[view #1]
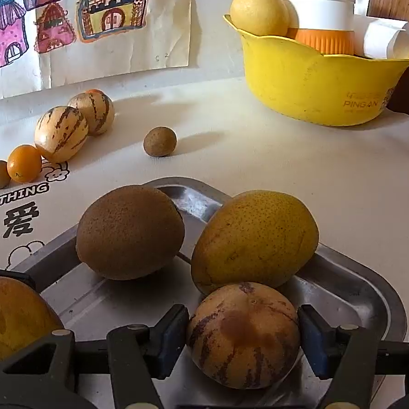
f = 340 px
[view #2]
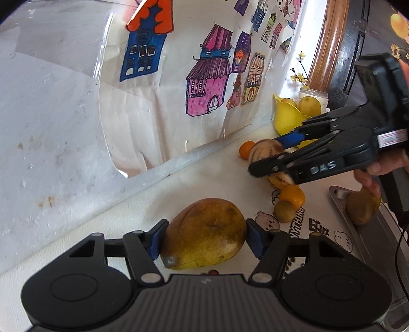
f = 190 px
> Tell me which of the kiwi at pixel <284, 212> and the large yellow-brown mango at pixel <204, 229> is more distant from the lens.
The kiwi
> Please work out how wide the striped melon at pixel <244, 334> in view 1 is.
About 44 mm
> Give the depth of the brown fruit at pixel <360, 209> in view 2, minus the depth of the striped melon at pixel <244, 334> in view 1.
104 mm
